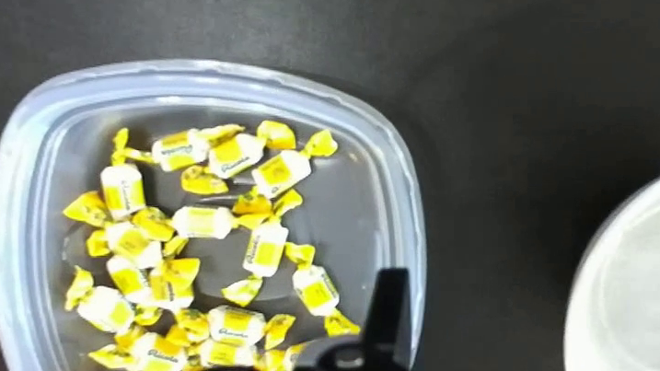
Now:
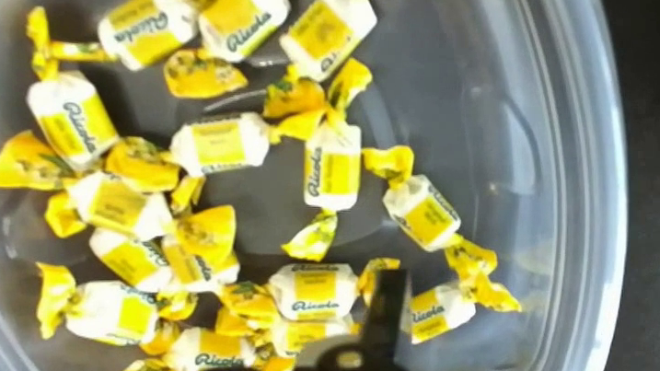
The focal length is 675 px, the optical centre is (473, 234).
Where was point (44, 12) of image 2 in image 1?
[127, 131]
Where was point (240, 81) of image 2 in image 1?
[224, 189]
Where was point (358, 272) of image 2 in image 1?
[267, 320]
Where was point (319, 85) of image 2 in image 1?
[269, 200]
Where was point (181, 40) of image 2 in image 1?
[197, 160]
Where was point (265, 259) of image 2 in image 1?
[210, 299]
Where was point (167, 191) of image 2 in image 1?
[163, 241]
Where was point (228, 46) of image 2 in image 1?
[222, 169]
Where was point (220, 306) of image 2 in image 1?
[173, 322]
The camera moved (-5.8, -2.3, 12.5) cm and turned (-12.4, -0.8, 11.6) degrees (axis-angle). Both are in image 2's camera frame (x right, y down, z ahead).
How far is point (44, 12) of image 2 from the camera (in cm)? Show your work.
Same point in image 1: (127, 131)
Lens distortion: small
Without the rotation = (127, 131) rotated by (12.4, 0.8, -11.6) degrees = (94, 52)
Disparity in x = 94 − 44 = 50 px
Pixels from centre = 94 − 473 = -379 px
Depth = (focal length × move right − pixels from centre × move ahead) ÷ disparity = (675 × (-5.8) − (-379) × 12.5) ÷ 50 = (-3915 − (-4737.5)) ÷ 50 = 822.5 ÷ 50 = 16.4 cm
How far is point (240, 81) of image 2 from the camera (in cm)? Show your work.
Same point in image 1: (224, 189)
Lens distortion: small
Without the rotation = (224, 189) rotated by (12.4, 0.8, -11.6) degrees = (208, 92)
Disparity in x = 208 − 240 = -32 px
Pixels from centre = 208 − 473 = -265 px
Depth = (focal length × move right − pixels from centre × move ahead) ÷ disparity = (675 × (-5.8) − (-265) × 12.5) ÷ (-32) = (-3915 − (-3312.5)) ÷ (-32) = -602.5 ÷ (-32) = 18.8 cm
